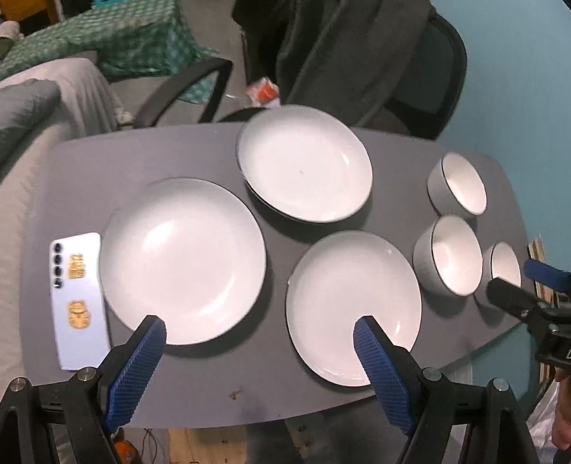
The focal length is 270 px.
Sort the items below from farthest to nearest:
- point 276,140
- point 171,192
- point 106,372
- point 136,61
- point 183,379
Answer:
point 136,61 > point 276,140 > point 171,192 > point 183,379 > point 106,372

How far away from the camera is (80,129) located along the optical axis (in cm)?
65.3

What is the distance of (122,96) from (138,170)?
3.798ft

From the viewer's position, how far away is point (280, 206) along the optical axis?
0.293 metres

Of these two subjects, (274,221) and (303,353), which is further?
(274,221)

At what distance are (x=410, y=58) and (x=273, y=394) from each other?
559 mm

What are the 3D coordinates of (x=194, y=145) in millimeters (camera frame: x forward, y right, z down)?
(310, -110, -108)

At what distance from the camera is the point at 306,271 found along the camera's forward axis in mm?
274

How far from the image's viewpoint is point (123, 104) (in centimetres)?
103.3

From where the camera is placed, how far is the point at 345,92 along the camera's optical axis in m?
0.481

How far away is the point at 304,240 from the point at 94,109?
0.953m

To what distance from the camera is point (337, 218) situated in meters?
0.284

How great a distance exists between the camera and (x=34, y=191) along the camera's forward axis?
0.773 ft

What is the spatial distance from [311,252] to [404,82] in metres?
0.402

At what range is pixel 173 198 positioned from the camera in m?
0.266

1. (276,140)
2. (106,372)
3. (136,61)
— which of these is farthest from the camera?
(136,61)

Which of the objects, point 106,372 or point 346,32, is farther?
point 346,32

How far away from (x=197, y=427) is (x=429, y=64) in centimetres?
63.0

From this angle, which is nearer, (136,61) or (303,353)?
(303,353)

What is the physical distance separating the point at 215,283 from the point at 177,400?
127 millimetres

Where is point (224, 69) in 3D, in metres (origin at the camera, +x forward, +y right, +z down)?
(0.493, -0.119, -0.346)

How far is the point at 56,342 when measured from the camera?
192 millimetres

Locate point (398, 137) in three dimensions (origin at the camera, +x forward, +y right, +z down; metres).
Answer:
(0.391, 0.183, -0.150)
